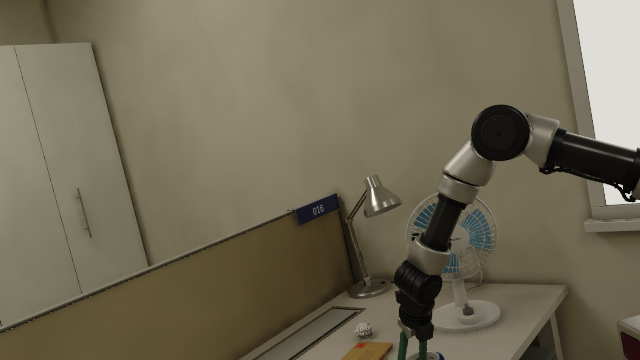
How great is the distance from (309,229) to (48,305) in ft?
5.014

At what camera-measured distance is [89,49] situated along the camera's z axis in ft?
10.132

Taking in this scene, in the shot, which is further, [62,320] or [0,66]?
[0,66]

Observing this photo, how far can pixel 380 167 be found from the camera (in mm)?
2127

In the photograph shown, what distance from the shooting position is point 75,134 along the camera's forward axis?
298.1 centimetres

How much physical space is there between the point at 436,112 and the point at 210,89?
1148 mm

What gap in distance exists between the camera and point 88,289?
295.5 centimetres

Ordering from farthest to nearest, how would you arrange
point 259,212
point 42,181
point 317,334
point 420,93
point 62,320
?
point 42,181 > point 259,212 > point 420,93 > point 317,334 > point 62,320

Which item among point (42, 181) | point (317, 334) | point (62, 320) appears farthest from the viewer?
point (42, 181)

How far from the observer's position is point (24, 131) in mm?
2783

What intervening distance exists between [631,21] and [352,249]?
4.176 feet

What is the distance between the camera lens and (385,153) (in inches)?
82.64

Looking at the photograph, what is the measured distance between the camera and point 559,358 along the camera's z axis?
1.777 metres

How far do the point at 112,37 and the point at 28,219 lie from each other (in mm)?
1032

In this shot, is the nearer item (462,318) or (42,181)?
(462,318)

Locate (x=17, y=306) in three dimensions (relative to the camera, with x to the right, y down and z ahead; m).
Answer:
(-1.443, 0.603, 2.681)

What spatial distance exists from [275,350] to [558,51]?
49.02 inches

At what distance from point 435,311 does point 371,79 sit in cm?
85.7

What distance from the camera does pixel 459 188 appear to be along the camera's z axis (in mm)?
1057

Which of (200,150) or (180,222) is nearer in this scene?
(200,150)

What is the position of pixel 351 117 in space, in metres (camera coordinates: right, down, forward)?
(0.121, -0.240, 2.157)

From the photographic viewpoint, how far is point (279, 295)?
1.977 m

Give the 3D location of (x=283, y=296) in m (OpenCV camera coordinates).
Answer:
(-0.129, 0.413, 1.991)
